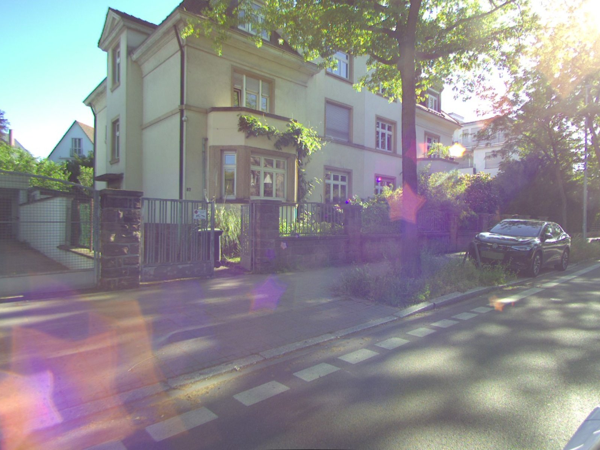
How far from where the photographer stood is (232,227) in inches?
469

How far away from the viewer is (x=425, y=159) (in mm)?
22818

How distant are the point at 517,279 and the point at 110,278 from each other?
374 inches

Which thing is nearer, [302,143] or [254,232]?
[254,232]

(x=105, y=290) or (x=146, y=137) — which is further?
(x=146, y=137)

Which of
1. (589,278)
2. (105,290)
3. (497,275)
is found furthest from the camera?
(589,278)

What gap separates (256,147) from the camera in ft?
44.7

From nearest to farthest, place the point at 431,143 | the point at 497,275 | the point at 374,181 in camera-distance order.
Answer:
the point at 497,275 → the point at 374,181 → the point at 431,143

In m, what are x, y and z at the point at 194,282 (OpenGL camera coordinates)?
(-2.16, -1.13, -7.68)

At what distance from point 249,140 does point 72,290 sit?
8.11 m

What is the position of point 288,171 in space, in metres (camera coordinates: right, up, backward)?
(-0.47, 2.05, -14.81)

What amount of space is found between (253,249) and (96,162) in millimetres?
17210

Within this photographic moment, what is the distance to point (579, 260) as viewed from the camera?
14351mm

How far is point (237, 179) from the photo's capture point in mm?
13363

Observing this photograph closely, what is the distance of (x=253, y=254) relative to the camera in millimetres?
9488

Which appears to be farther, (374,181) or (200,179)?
(374,181)

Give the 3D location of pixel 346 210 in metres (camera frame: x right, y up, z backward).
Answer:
(1.45, 0.43, -11.54)

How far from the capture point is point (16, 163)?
78.2ft

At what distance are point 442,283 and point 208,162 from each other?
368 inches

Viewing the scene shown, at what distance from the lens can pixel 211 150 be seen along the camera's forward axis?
13.5 meters

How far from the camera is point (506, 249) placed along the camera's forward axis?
34.6 feet

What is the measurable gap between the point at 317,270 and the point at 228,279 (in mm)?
2536

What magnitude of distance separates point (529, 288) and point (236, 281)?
678 cm
